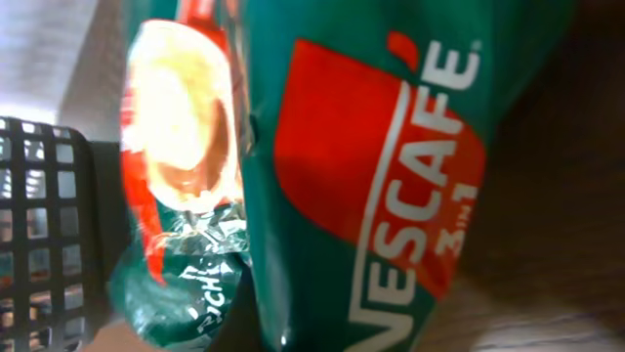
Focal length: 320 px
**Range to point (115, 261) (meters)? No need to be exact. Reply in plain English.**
The camera is separated from point (115, 261) by 0.31m.

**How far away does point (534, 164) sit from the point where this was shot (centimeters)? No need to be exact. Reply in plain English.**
Seen from the camera, point (534, 164) lies at a depth of 9cm.

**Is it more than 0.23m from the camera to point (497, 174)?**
No

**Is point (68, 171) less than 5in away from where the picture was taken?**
No

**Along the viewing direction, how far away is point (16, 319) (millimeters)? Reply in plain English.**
The depth of point (16, 319) is 244mm.

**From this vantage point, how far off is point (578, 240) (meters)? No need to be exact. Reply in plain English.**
The range from the camera to point (578, 240) is 0.08m.

